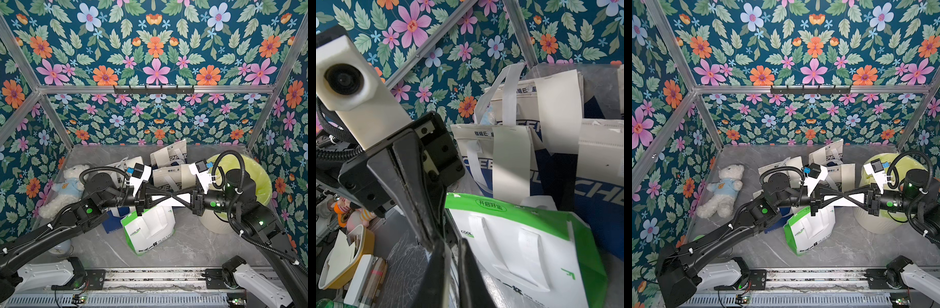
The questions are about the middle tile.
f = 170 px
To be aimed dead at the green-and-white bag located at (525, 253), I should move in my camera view down.
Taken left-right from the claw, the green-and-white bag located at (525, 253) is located 4.0 inches right.
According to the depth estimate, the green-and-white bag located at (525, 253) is 9.0 inches from the camera.
